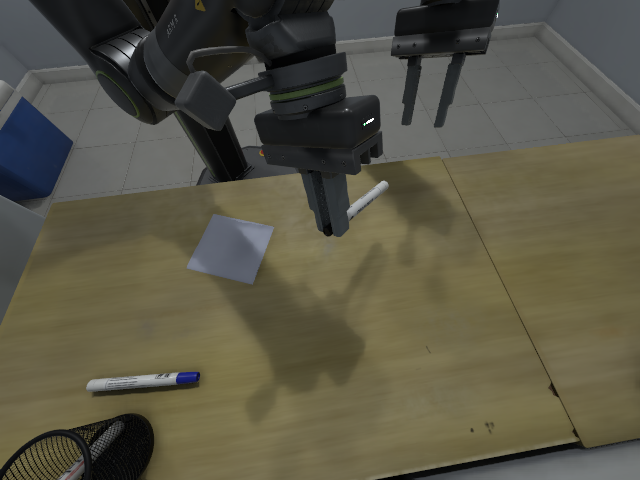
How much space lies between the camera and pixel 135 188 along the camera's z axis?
1424 millimetres

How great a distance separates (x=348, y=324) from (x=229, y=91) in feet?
1.047

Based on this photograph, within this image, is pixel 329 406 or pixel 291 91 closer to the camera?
pixel 291 91

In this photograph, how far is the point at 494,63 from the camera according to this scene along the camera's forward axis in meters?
1.929

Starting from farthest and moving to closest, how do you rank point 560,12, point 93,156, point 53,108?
1. point 560,12
2. point 53,108
3. point 93,156

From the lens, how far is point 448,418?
30.5 centimetres

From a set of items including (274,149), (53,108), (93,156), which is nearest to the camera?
(274,149)

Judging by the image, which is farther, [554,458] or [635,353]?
[635,353]

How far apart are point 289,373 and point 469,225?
390 millimetres

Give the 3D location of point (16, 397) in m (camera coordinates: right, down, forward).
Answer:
(-0.412, 0.214, 0.322)

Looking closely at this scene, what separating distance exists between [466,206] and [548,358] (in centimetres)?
26.0

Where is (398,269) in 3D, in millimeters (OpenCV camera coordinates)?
(130, 49, 394)

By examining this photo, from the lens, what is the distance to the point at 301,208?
0.449 metres

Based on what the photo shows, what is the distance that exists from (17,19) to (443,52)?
276.9 cm

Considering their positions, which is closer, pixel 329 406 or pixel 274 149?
pixel 274 149

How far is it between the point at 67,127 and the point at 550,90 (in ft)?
11.499

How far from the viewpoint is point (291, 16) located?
154 millimetres

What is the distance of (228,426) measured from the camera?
30.5 cm

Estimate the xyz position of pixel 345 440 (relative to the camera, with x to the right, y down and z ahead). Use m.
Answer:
(0.032, 0.251, 0.297)

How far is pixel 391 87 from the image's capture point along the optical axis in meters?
1.812

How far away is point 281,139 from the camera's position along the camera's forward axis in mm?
214

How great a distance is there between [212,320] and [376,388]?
0.256 meters

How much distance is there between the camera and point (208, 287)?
38.5 cm
